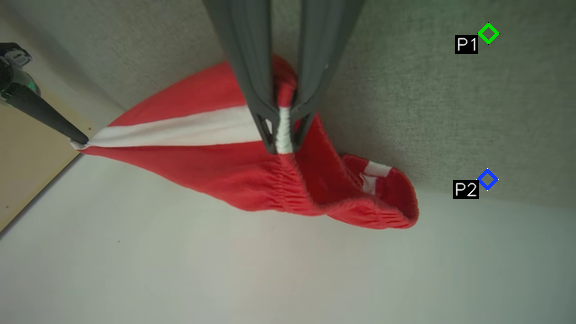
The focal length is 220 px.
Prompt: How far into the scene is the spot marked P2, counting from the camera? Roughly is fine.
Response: 12 centimeters

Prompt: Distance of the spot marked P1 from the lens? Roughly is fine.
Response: 7 centimeters

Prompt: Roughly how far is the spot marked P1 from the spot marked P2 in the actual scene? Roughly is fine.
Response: 9 centimeters

